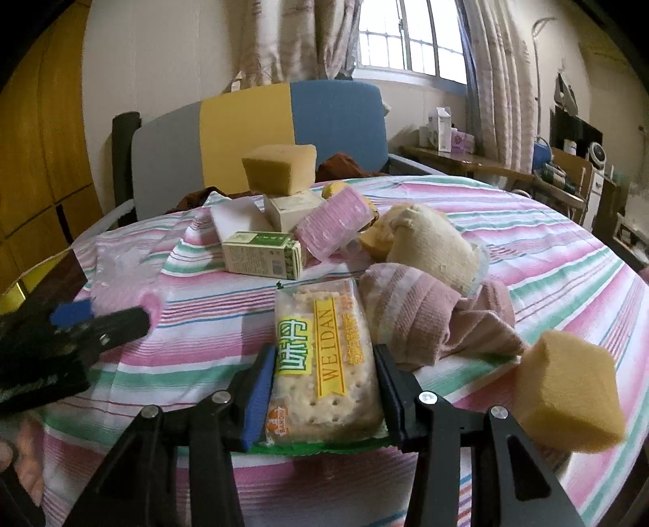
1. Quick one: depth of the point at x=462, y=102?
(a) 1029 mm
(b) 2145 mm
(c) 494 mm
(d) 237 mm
a
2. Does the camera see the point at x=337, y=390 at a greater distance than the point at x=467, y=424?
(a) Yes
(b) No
a
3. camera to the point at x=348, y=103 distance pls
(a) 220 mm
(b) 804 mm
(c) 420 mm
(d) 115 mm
b
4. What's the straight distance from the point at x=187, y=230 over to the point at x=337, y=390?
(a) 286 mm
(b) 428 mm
a
